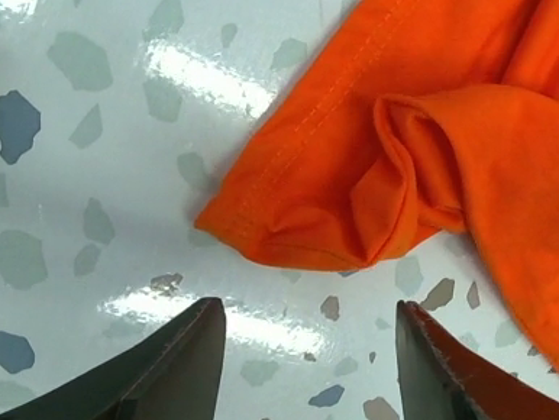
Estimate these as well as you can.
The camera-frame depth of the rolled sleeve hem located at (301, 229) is 20.8 cm.
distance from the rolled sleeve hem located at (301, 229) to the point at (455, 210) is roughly 6.6 cm
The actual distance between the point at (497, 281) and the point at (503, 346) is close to 4.3 cm.
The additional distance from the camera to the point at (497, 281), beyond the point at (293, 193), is 3.4 cm.
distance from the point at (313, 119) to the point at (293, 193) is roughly 2.8 cm
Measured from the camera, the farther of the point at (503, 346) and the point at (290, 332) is the point at (503, 346).
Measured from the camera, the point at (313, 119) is 20.4 cm away.
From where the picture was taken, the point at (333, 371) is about 23.4 cm away.
